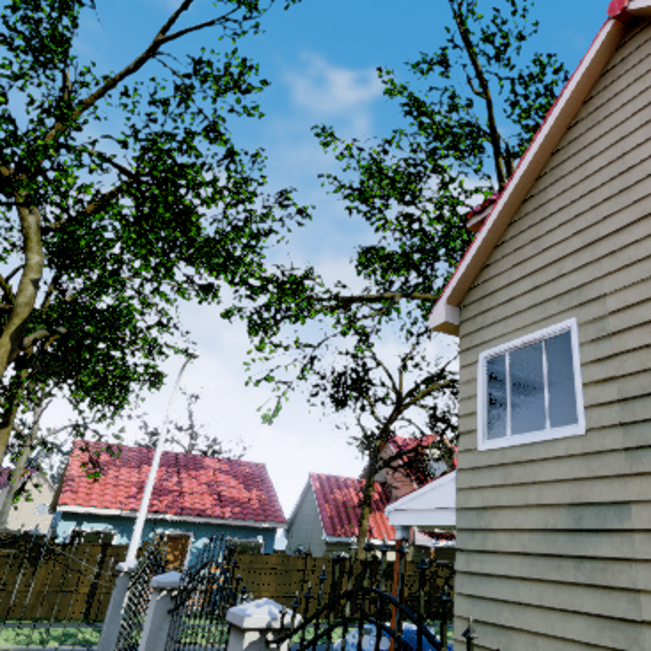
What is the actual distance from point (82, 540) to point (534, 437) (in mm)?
26884

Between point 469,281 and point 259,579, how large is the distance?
21.8 m

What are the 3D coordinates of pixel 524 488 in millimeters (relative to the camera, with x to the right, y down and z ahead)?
(2476, 1971, 7088)

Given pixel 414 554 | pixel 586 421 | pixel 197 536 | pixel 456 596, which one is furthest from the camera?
pixel 414 554

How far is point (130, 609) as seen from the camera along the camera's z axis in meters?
9.87

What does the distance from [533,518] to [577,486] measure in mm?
799

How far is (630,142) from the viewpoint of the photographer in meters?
6.38

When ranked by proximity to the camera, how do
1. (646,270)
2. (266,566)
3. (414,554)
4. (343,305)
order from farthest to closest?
(414,554) > (266,566) > (343,305) > (646,270)

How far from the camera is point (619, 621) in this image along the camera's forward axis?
18.2ft

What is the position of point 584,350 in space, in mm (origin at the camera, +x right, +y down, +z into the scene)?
(3113, 296, 6540)

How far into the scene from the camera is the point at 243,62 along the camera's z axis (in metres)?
13.9

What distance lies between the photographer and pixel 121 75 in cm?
1423

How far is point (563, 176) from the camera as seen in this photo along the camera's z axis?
7.47 meters

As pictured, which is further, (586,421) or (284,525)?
(284,525)

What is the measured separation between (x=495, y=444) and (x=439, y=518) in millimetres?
1638

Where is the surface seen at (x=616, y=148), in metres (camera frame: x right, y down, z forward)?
(3.75, -2.27, 6.59)

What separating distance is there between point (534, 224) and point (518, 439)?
9.89ft

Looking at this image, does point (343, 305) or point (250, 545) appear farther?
point (250, 545)

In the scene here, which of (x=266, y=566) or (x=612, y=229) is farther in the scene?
(x=266, y=566)

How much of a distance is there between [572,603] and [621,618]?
628 millimetres

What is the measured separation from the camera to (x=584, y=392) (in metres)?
6.43

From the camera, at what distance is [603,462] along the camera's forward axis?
601cm

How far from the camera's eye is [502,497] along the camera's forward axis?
7.42 meters
